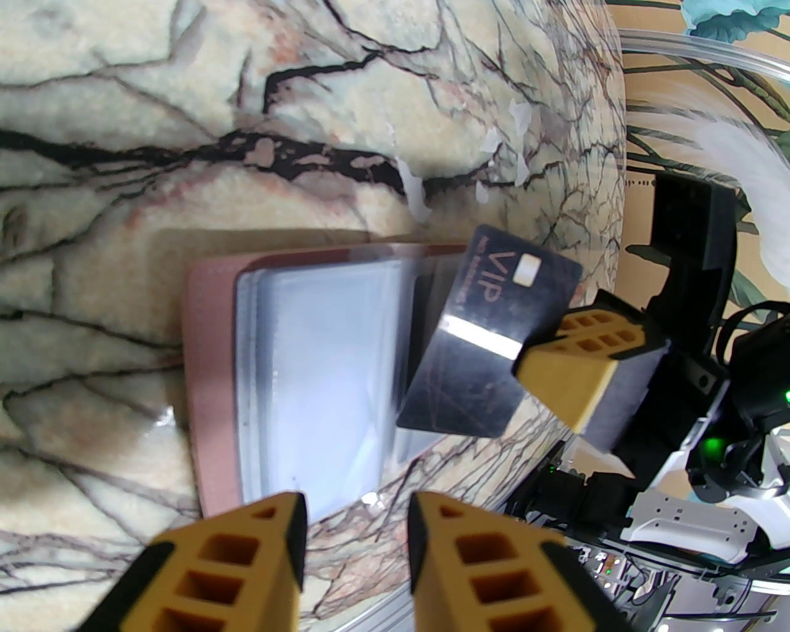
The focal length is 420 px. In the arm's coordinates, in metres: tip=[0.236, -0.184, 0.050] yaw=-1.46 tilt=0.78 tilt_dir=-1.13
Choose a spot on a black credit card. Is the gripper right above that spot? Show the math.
Black credit card: pixel (487, 321)
Going straight down, the gripper lands at: (257, 437)
Gap right in the image: about 0.079 m
Gap up in the image: about 0.025 m
Image right, in the arm's axes = (cos(yaw), sin(yaw)) = (cos(-1.46), sin(-1.46)) = (0.111, -0.994)
Image up, in the arm's axes = (-sin(yaw), cos(yaw)) = (0.994, 0.111)
Move = gap right * image right + gap up * image up = 0.079 * (0.111, -0.994) + 0.025 * (0.994, 0.111) = (0.034, -0.076) m
New position = tip + move = (0.236, -0.184) + (0.034, -0.076) = (0.270, -0.260) m
Length of the move = sqrt(0.034^2 + (-0.076)^2) = 0.083 m
Lined up (within 0.02 m)? 0.083 >= 0.02, so no
